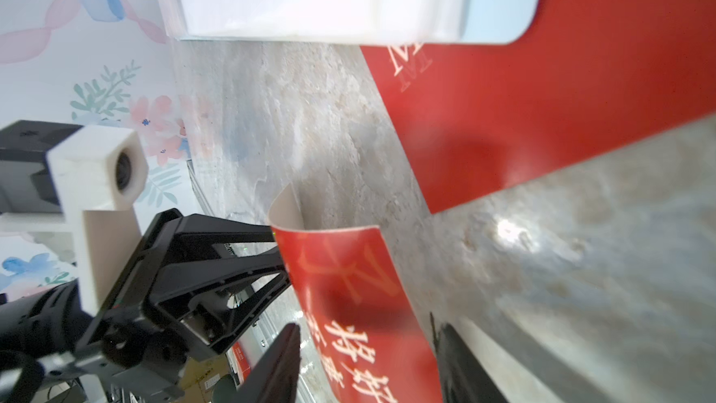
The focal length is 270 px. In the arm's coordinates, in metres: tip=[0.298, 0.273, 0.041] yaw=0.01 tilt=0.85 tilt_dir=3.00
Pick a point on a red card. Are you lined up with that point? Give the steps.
Red card: pixel (648, 45)
Going straight down, the gripper lands at: (431, 293)
Gap right in the image ≈ 0.046 m
Gap up in the image ≈ 0.086 m
Image right, in the arm's axes = (cos(yaw), sin(yaw)) = (cos(0.01), sin(0.01)) = (1.000, 0.010)
Image up, in the arm's axes = (-sin(yaw), cos(yaw)) = (-0.010, 1.000)
Move = gap right · image right + gap up · image up = 0.046 · (1.000, 0.010) + 0.086 · (-0.010, 1.000) = (0.045, 0.086) m
Goal = tip + move = (0.298, 0.273) + (0.045, 0.086) = (0.343, 0.359) m
Length of the move = √(0.045² + 0.086²) = 0.097 m
Lined up (within 0.02 m)? 0.097 ≥ 0.02, so no
